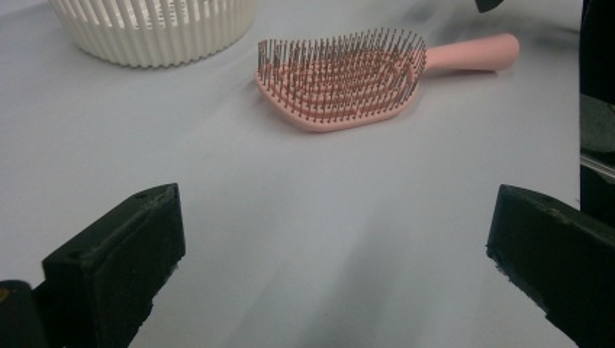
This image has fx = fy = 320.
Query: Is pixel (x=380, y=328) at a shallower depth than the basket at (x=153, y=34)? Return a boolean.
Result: True
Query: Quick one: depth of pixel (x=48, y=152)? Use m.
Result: 0.172 metres.
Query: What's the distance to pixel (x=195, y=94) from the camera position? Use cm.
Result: 21.5 centimetres.
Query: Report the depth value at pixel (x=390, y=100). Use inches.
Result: 8.5 inches.
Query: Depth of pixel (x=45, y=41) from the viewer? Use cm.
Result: 23.2 centimetres.
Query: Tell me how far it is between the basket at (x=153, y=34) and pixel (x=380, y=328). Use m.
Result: 0.215 metres.
